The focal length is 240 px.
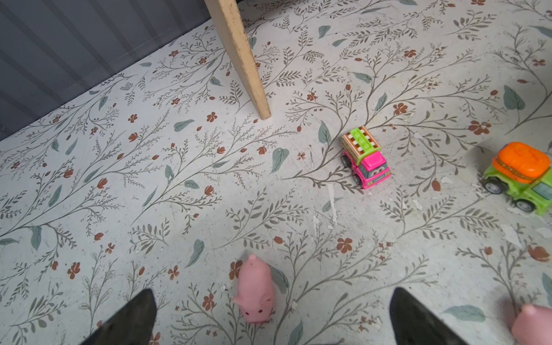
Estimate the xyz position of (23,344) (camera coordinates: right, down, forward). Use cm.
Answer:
(-25.9, 16.5, 24.1)

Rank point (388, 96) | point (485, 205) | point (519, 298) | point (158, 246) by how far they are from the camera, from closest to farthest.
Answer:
1. point (519, 298)
2. point (485, 205)
3. point (158, 246)
4. point (388, 96)

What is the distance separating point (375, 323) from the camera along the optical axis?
0.189m

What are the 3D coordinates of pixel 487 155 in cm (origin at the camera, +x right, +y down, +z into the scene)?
(20.2, -1.5, 22.9)

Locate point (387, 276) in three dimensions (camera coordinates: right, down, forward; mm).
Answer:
(93, 81, 201)

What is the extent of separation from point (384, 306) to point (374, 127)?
0.169 meters

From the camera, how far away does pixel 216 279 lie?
23.0cm

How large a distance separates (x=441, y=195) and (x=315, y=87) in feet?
0.618

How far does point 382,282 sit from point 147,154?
316 millimetres

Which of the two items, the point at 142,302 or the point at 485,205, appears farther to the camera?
the point at 485,205

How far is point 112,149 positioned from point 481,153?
0.458m

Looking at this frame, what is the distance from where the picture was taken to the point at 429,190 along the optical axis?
225 millimetres

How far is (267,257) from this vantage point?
0.229m

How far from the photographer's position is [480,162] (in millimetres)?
228

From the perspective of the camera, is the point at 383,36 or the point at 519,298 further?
the point at 383,36

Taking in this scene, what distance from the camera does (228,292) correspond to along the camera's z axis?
0.729 feet

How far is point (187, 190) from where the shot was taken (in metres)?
0.285

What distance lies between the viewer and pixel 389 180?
0.238 meters

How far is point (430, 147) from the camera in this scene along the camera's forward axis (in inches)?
9.65

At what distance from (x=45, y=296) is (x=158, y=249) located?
5.40 inches

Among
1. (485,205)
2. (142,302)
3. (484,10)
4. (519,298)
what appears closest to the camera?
(142,302)

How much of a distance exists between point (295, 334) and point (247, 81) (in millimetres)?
231

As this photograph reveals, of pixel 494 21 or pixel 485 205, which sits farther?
pixel 494 21
